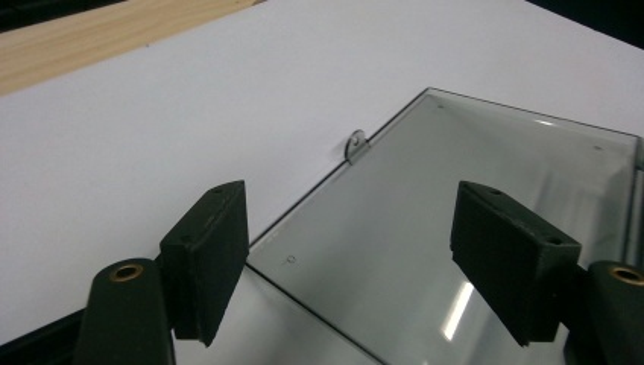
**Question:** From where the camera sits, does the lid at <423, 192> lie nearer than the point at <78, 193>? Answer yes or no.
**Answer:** no

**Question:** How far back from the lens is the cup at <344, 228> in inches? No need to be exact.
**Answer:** cup not visible

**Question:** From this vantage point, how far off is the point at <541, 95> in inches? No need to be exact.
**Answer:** 11

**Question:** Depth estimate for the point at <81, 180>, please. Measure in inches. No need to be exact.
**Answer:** 6

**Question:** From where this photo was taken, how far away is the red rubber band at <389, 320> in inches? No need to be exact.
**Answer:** not in frame

